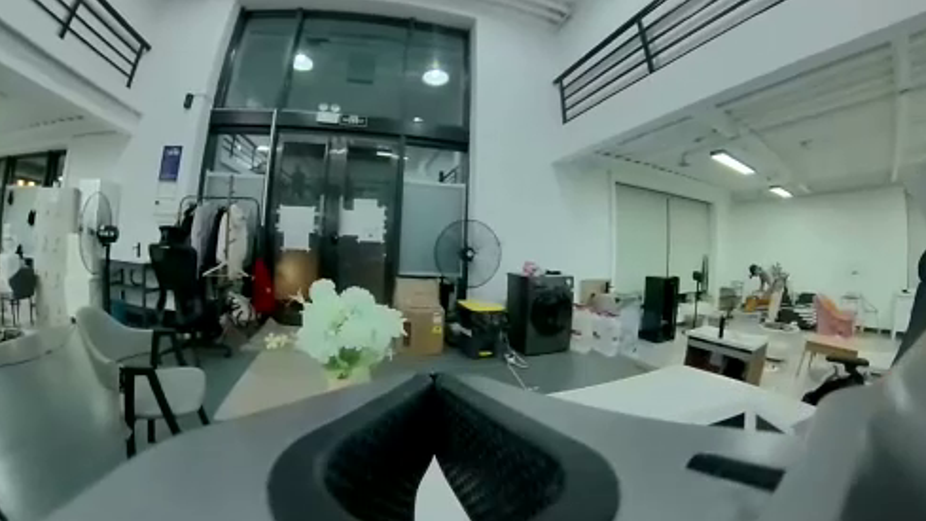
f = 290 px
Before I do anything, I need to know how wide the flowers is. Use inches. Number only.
5.8
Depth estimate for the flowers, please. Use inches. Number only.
15.0
